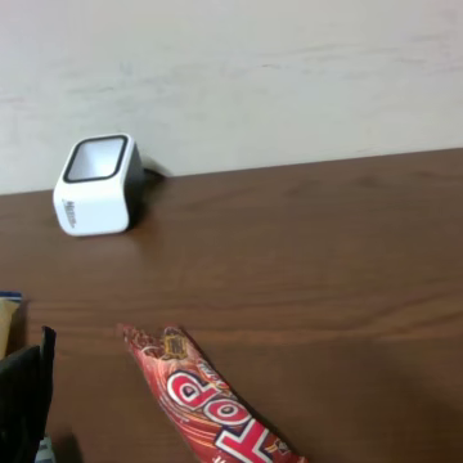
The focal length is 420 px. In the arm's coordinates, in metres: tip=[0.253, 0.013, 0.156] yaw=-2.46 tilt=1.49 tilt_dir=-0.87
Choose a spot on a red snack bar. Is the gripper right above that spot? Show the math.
Red snack bar: pixel (212, 399)
Where the gripper would land: below the picture
Error right in the picture ≈ -0.048 m
Error up in the picture ≈ 0.108 m
Picture right, in the arm's axes = (cos(yaw), sin(yaw)) = (cos(-2.46), sin(-2.46)) = (-0.777, -0.630)
Picture up, in the arm's axes = (-sin(yaw), cos(yaw)) = (0.630, -0.777)
Move = error right × picture right + error up × picture up = -0.048 × (-0.777, -0.630) + 0.108 × (0.630, -0.777) = (0.105, -0.054) m
Target = tip + move = (0.253, 0.013) + (0.105, -0.054) = (0.358, -0.041) m
Distance to move = √(0.105² + (-0.054)²) = 0.118 m
Lined up (within 0.02 m)? 0.118 ≥ 0.02, so no
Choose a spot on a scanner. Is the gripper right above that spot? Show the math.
Scanner: pixel (97, 184)
Where the gripper would land: below the picture
Error right in the picture ≈ -0.195 m
Error up in the picture ≈ 0.367 m
Picture right, in the arm's axes = (cos(yaw), sin(yaw)) = (cos(-2.46), sin(-2.46)) = (-0.777, -0.630)
Picture up, in the arm's axes = (-sin(yaw), cos(yaw)) = (0.630, -0.777)
Move = error right × picture right + error up × picture up = -0.195 × (-0.777, -0.630) + 0.367 × (0.630, -0.777) = (0.383, -0.162) m
Target = tip + move = (0.253, 0.013) + (0.383, -0.162) = (0.636, -0.149) m
Distance to move = √(0.383² + (-0.162)²) = 0.416 m
Lined up (within 0.02 m)? 0.416 ≥ 0.02, so no
